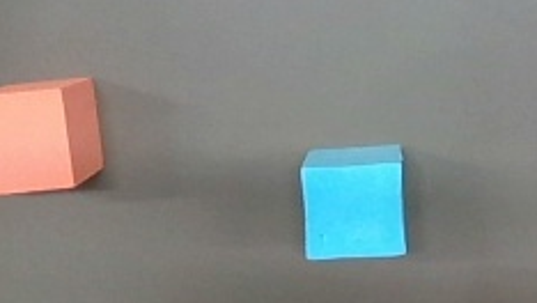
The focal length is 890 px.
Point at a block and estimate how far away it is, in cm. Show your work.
Pixel: (33, 129)
Opposite edges: (29, 82), (42, 189)
Size in the image = √((42 - 29)² + (189 - 82)²) = 108 px
Physical size ≈ 6.6 cm
Distance from the camera = focal length × physical size / size in the image = 890 × 6.6 / 108 = 54.4 cm
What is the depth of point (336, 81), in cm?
59.2
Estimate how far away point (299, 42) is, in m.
0.588
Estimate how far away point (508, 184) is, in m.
0.600
